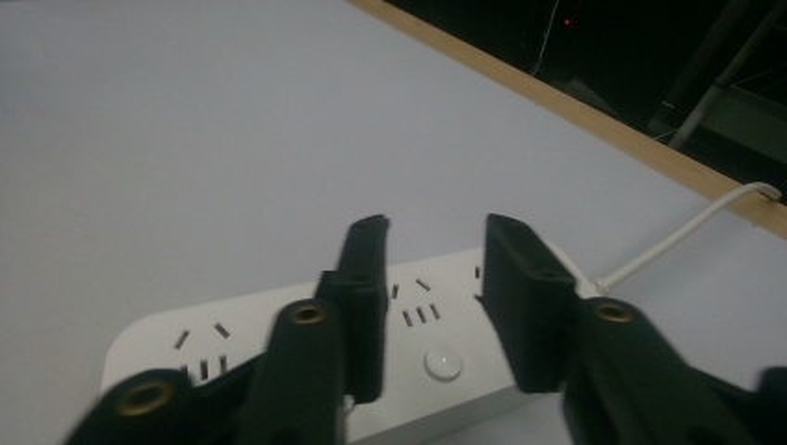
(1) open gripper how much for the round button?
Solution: About 1.4 cm.
